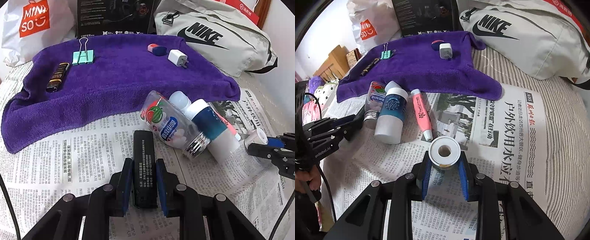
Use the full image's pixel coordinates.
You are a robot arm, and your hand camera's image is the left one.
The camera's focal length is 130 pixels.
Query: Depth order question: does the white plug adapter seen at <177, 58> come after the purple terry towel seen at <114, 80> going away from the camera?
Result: Yep.
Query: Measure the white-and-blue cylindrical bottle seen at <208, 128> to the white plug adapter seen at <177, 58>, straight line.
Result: 6.8 inches.
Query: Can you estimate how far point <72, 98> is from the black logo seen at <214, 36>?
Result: 14.1 inches.
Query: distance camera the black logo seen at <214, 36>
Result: 10.4 inches.
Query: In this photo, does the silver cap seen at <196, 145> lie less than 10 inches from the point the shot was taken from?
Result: Yep.
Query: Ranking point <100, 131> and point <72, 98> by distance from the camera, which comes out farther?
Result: Point <100, 131>.
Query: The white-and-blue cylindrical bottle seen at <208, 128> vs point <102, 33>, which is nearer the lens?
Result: The white-and-blue cylindrical bottle seen at <208, 128>.
